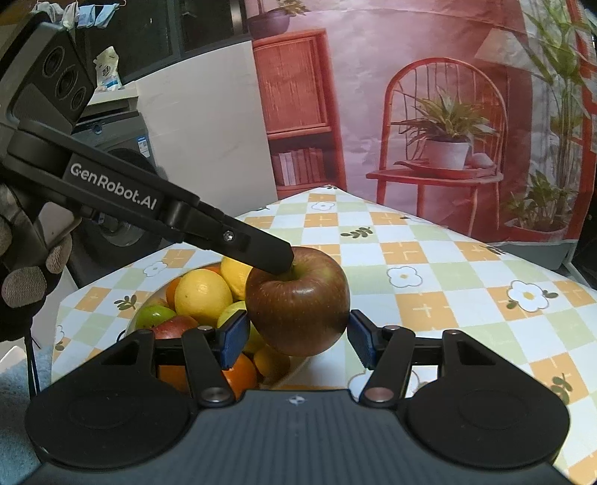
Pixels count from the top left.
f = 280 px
Query: What is the distance between the camera and the surface at <494, 282>, in inches? Reply in plain English.
Result: The distance from the camera to the surface at <494, 282> is 10.2 inches.
Query: For this image, determine the depth of the surface at <77, 180>. In inches, please. Reply in plain English.
Result: The photo places the surface at <77, 180> at a depth of 2.7 inches.
Query: I'd like the distance from the camera to the surface at <317, 316>. In inches, please. Reply in plain English.
Result: Seen from the camera, the surface at <317, 316> lies at a depth of 4.8 inches.
Query: Give the depth of the surface at <322, 320> relative to the camera. In inches, please. Reply in plain English.
Result: Along the camera's viewing axis, the surface at <322, 320> is 4.8 inches out.
Query: Compute the depth of the surface at <250, 106> in camera coordinates. In inches, please. Reply in plain English.
Result: From where the picture was taken, the surface at <250, 106> is about 38.7 inches away.
Query: Quick one: the surface at <455, 173> nearer the lens than the surface at <366, 18>?
Result: No.
